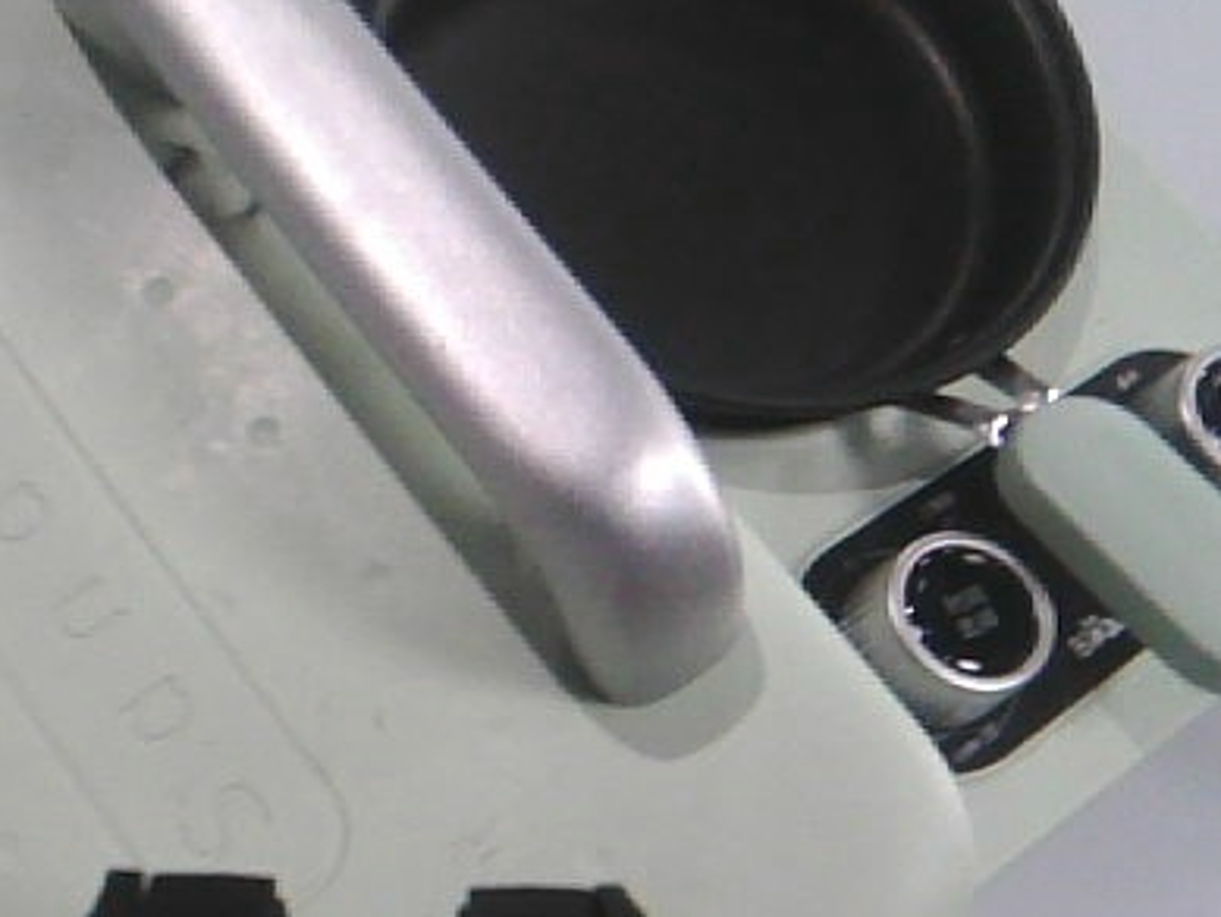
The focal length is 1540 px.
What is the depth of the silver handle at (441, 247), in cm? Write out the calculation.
Real span ≈ 2.4 cm
Edge pixels: (352, 318), (505, 198)
Apparent span = √((505 - 352)² + (318 - 198)²) = 194 px
Distance from the camera = focal length × real span / apparent span = 1540 × 2.4 / 194 = 19.1 cm
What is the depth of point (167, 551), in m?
0.218
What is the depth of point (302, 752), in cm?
20.9
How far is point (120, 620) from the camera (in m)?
0.216
